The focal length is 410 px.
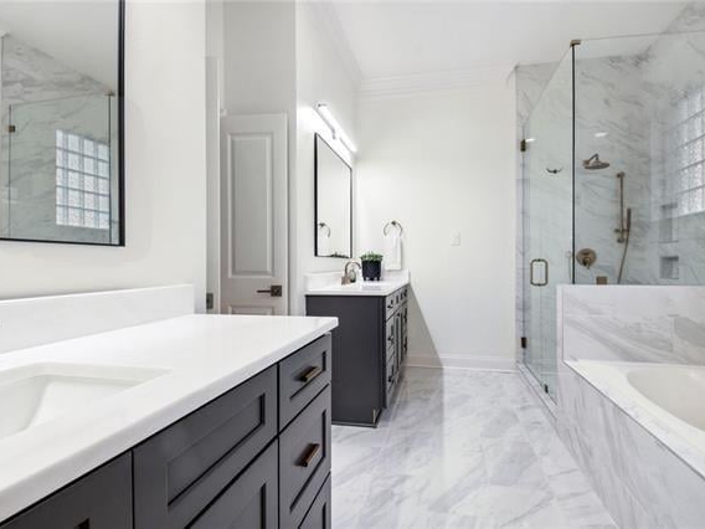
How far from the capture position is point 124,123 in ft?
3.91

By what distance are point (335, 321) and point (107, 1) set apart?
3.63 feet

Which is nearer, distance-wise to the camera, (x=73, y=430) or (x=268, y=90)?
(x=73, y=430)

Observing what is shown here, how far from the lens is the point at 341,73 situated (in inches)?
132

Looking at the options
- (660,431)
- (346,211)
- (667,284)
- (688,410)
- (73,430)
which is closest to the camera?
(73,430)

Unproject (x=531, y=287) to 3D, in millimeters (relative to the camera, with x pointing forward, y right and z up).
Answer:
(3313, 1438, -184)

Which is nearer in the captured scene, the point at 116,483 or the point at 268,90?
the point at 116,483

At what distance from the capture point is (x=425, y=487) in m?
1.80

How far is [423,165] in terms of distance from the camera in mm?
3826

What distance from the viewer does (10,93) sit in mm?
852

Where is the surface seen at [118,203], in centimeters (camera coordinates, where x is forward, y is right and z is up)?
(116, -66, 17)

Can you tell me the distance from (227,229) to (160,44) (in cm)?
117

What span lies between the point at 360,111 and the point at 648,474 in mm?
3530

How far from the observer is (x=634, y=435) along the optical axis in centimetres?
132

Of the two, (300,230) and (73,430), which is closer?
(73,430)

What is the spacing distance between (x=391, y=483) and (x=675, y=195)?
2121mm

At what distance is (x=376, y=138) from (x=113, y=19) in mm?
2957

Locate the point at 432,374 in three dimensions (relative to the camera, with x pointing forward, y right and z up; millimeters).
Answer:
(3582, 694, -953)

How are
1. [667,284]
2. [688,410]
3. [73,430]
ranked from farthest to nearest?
[667,284] > [688,410] > [73,430]

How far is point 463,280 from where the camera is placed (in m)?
3.75

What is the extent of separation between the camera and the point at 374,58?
349cm

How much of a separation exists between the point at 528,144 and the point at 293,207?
7.19 feet

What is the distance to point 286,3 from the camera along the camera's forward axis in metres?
2.36
